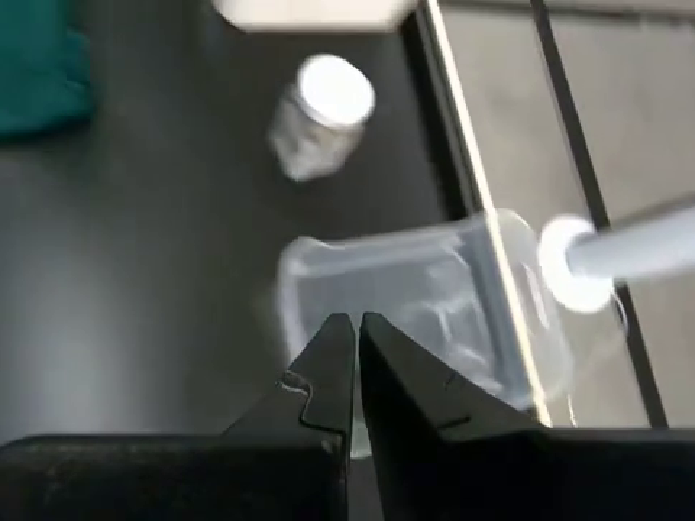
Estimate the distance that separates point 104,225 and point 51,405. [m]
Approx. 0.134 metres.
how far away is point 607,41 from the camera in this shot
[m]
Approx. 1.900 metres.
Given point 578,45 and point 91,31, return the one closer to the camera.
Point 91,31.
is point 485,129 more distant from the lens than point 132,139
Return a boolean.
True
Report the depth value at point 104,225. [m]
Approx. 0.348 metres.
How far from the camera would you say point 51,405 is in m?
Approx. 0.310 metres.
